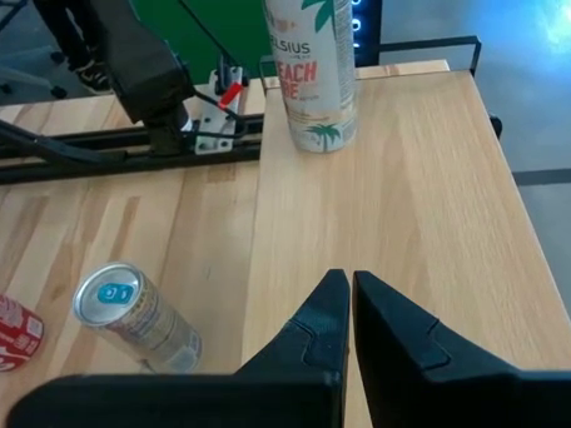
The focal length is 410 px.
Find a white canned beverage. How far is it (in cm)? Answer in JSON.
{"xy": [308, 23], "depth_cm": 25.2}
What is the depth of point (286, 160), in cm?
34.2
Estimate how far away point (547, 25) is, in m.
2.163
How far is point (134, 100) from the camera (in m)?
0.456
